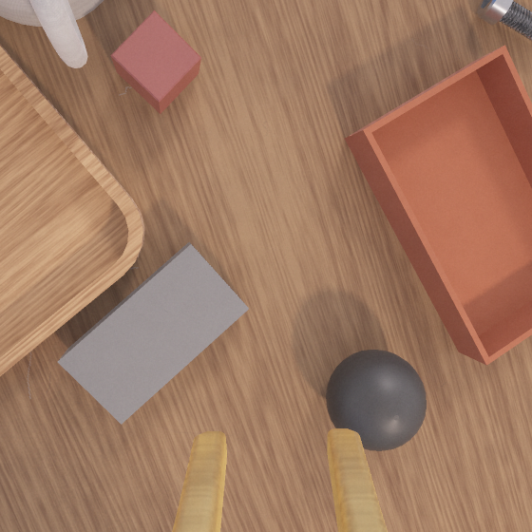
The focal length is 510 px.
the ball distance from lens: 24.8 cm
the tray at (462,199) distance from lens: 29.6 cm
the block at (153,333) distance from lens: 24.9 cm
